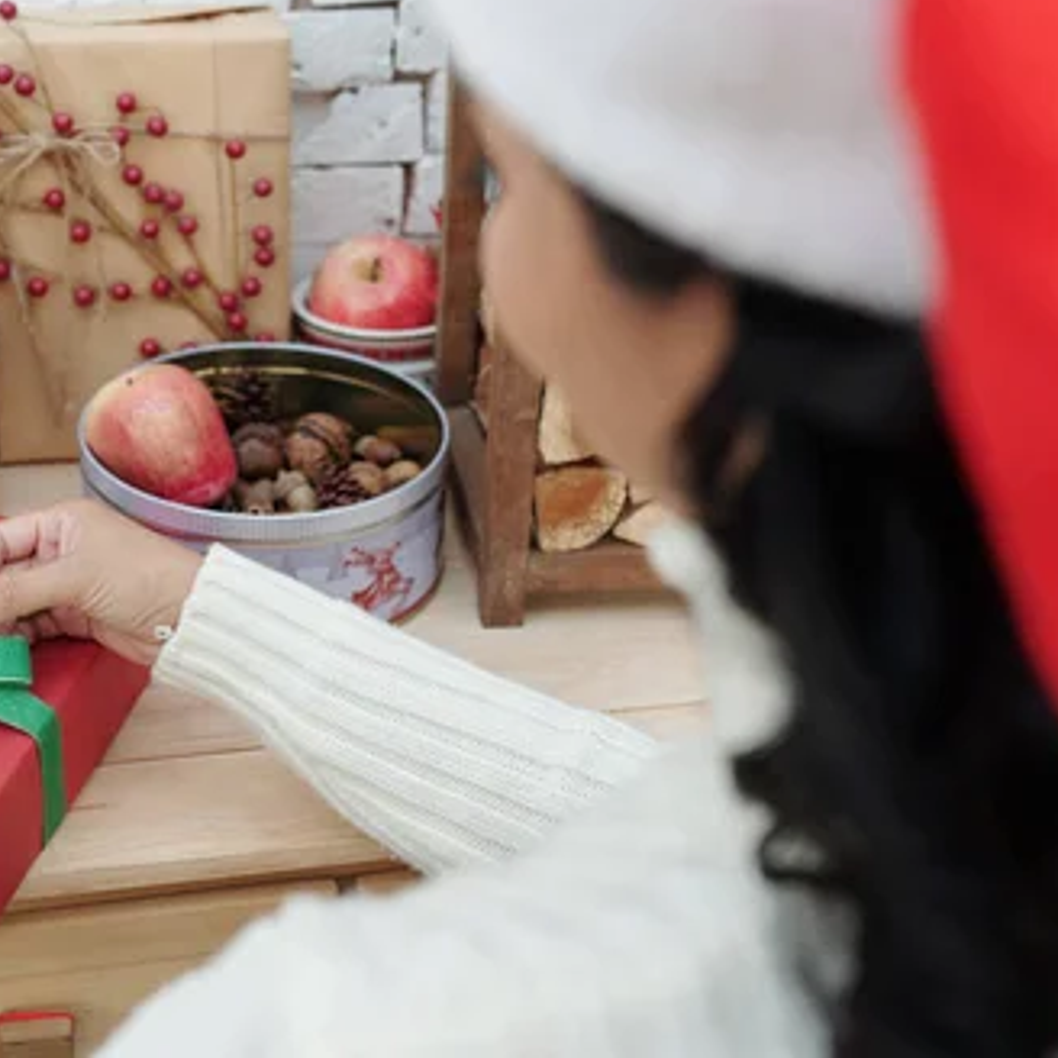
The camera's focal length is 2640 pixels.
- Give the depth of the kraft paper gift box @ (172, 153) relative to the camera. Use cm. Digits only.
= 154.8
